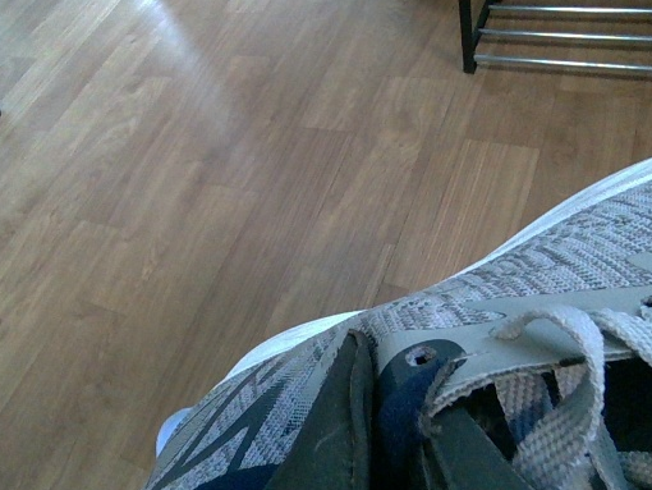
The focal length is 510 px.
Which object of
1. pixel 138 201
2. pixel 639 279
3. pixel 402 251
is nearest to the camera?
pixel 639 279

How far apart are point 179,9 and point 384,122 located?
69.2cm

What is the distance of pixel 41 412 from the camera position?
0.687 meters

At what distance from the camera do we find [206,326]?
2.220 feet

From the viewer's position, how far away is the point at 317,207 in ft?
2.388

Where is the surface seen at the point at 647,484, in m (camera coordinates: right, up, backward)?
(0.057, -0.042, -0.089)

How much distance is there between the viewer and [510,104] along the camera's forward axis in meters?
0.735

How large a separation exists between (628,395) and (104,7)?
4.940 feet

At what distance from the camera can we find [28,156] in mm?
1026

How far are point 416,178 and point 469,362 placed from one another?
64.8 cm

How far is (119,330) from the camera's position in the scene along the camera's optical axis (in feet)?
2.359

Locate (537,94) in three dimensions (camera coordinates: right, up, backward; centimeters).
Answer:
(30.7, 21.9, -73.2)

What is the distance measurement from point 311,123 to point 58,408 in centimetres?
55.5

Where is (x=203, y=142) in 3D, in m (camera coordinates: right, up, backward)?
(-0.212, 0.178, -0.884)

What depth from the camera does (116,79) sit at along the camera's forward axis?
108.8 cm

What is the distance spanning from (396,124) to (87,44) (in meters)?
0.867

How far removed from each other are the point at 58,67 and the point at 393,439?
1370mm

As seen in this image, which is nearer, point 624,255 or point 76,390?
point 624,255

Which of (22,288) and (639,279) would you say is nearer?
(639,279)

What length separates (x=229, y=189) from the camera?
803mm

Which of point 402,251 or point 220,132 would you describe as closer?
point 402,251

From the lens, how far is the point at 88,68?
3.773 ft

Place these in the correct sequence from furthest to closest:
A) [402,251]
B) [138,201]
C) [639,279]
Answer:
[138,201], [402,251], [639,279]
